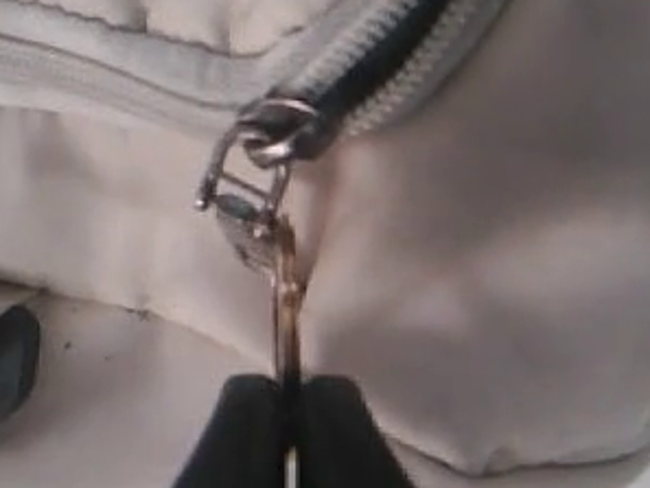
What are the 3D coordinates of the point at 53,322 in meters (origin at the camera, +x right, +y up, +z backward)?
(-0.043, -0.013, -0.172)

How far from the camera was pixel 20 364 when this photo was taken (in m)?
0.17

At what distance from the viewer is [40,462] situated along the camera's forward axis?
0.17 m

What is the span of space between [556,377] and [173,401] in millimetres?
61

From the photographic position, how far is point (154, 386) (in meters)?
0.17

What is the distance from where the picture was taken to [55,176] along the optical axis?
0.545 ft

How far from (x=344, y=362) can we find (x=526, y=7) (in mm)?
61

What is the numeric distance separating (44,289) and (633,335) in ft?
0.31

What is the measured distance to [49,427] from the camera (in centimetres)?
16.7

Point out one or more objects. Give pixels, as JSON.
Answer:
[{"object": "slider", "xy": [274, 136]}]

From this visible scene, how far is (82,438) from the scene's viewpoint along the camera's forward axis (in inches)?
6.53

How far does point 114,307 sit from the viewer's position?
0.574ft

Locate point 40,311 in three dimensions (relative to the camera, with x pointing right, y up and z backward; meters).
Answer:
(-0.046, -0.011, -0.172)

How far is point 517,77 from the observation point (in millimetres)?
165
